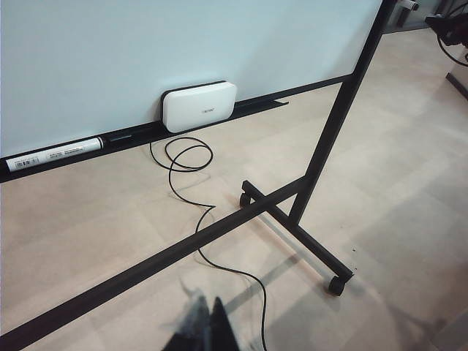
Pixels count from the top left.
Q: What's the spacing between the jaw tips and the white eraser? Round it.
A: The white eraser is 43 cm away.
